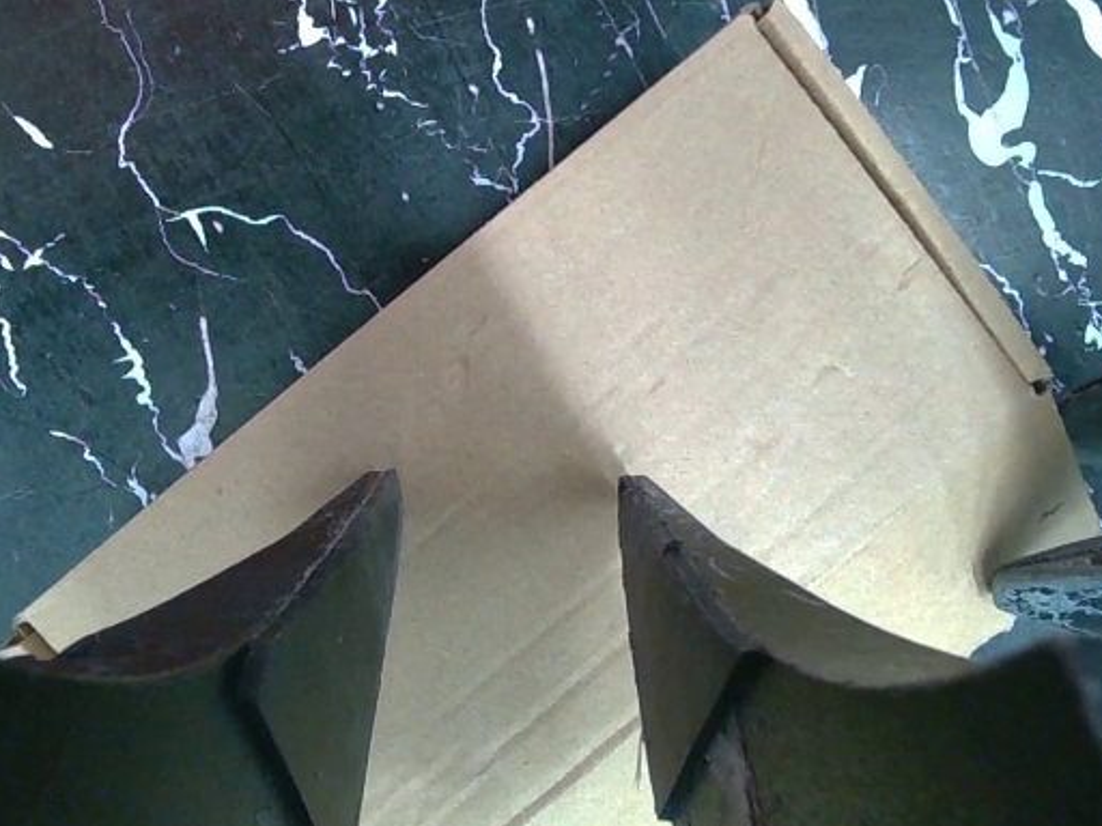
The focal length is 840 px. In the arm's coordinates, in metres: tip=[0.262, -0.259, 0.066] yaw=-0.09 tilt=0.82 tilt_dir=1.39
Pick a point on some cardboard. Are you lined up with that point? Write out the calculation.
Cardboard: at (726, 306)
Where the gripper would land if lowered straight down: (504, 489)
Offset right in the picture: about 0.040 m
Offset up in the picture: about 0.034 m
Picture right, in the arm's axes = (cos(yaw), sin(yaw)) = (cos(-0.09), sin(-0.09)) = (0.996, -0.090)
Picture up, in the arm's axes = (-sin(yaw), cos(yaw)) = (0.090, 0.996)
Move = offset right * picture right + offset up * picture up = 0.040 * (0.996, -0.090) + 0.034 * (0.090, 0.996) = (0.043, 0.030) m
New position = tip + move = (0.262, -0.259) + (0.043, 0.030) = (0.305, -0.229) m
Length of the move = sqrt(0.043^2 + 0.030^2) = 0.052 m
Lined up (within 0.02 m)? 0.052 >= 0.02, so no
